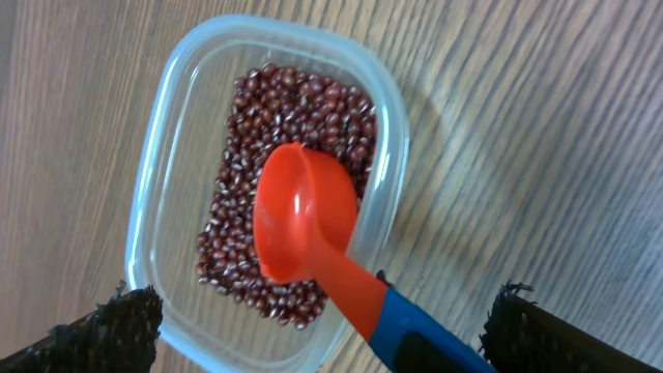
To bring the fingertips to the blue grip, the gripper must move 2.2 centimetres to the right, 0.4 centimetres down and 0.0 centimetres forward.
In the photo, the bowl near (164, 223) is found to the left of the gripper.
Measured left/right from the fingertips, the orange scoop sits 0.4 centimetres to the left.
Measured in the wrist cam image, the orange scoop's vertical distance from the end effector's aim line is 0.3 centimetres up.
Moving straight along its axis, the tool tip reaches the level of the orange scoop after 5.1 centimetres.
